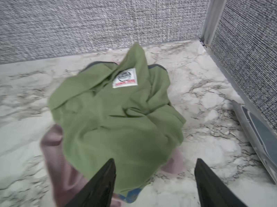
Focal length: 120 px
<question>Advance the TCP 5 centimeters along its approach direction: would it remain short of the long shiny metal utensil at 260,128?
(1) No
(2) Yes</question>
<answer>2</answer>
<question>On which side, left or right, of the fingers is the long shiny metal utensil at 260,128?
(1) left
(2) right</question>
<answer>2</answer>
